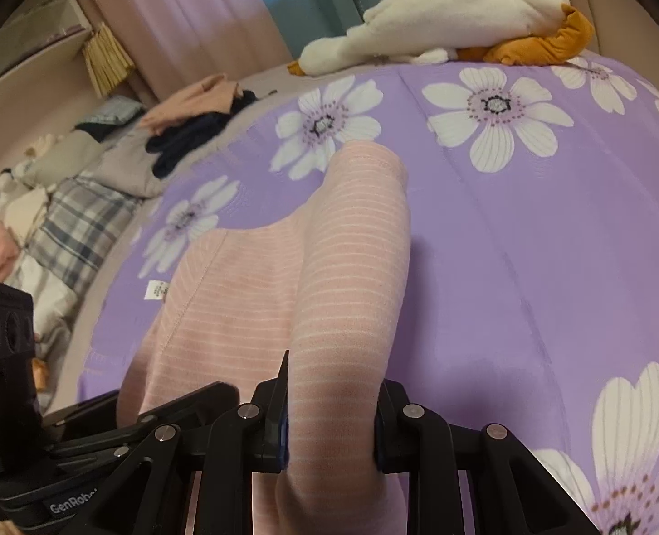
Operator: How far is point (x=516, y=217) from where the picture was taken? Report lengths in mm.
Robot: 219 mm
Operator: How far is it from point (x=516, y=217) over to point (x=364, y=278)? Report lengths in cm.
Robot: 21 cm
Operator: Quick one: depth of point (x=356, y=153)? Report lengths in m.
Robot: 0.15 m
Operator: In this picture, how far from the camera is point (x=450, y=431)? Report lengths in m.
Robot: 0.06 m
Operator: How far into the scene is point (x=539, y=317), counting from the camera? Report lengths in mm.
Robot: 159 mm
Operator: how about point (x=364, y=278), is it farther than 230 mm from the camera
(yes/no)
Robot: No
